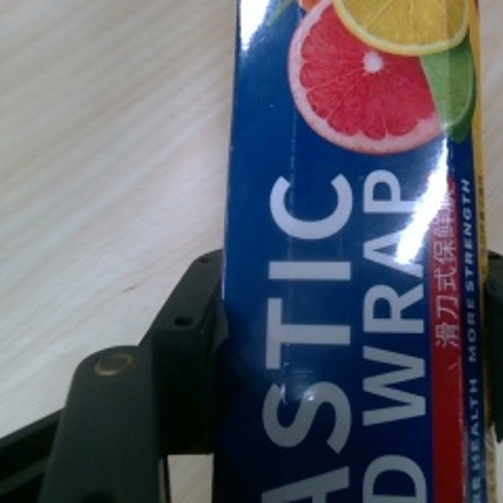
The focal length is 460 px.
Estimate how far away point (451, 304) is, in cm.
8.0
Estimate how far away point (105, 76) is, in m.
0.166
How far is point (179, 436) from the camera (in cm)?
7.7
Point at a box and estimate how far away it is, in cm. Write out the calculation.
Location: (351, 260)
Endpoints: (225, 251), (485, 251)
Size in the image = 485 - 225 = 260 px
Physical size ~ 4.8 cm
Depth = focal length * physical size / size in the image = 460 * 4.8 / 260 = 8.5 cm
